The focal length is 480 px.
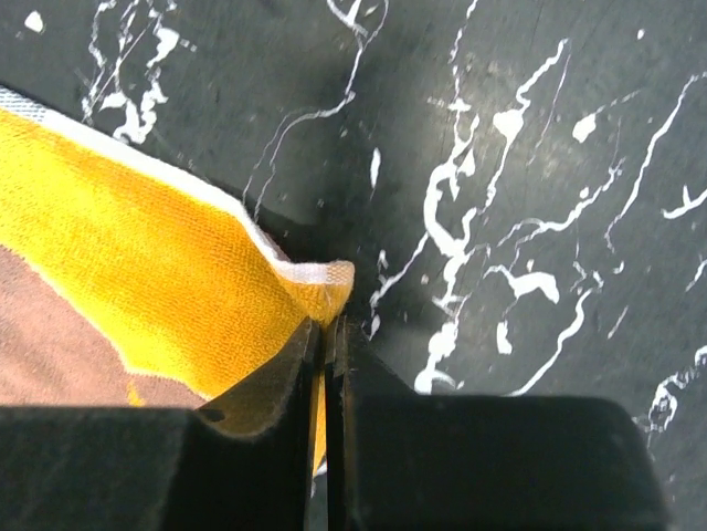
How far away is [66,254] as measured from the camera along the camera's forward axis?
148 mm

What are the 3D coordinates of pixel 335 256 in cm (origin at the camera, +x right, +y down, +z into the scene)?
(-0.6, -0.3, 14.9)

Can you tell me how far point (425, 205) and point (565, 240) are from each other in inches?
1.71

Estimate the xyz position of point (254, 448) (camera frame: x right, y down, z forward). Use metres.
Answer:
(-0.010, 0.019, 0.050)

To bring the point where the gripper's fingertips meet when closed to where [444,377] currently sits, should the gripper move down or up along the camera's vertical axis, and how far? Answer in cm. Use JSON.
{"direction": "down", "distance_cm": 1.9}

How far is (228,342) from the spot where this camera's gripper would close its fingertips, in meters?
0.033

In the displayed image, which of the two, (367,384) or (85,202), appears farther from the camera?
(85,202)

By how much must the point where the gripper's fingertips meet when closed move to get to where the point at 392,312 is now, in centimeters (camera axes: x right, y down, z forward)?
(2.1, -0.4, 0.5)

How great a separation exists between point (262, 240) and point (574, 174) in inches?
3.68

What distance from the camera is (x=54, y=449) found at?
0.031 m

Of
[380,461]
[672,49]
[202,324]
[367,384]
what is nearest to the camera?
[380,461]

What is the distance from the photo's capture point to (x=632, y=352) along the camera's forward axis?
155 millimetres

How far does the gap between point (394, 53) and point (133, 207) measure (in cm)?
8.9

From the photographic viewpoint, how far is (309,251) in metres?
0.149

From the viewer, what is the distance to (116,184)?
0.143 meters

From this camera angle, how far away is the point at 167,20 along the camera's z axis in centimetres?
12.9

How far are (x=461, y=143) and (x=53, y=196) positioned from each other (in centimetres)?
12.2

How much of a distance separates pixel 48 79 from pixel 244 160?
0.060m

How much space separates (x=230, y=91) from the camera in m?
0.135

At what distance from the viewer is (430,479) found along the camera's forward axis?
0.030m

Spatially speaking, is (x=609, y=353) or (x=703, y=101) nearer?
(x=703, y=101)

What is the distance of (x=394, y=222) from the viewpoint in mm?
145

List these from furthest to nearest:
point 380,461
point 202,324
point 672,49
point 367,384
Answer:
1. point 202,324
2. point 672,49
3. point 367,384
4. point 380,461

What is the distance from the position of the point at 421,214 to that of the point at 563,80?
52 mm

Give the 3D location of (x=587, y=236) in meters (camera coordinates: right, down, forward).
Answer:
(0.070, -0.009, 0.143)

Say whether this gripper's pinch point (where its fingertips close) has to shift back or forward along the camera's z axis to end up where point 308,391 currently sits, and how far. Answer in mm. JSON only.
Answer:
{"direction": "back", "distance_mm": 37}

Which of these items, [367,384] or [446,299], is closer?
[367,384]
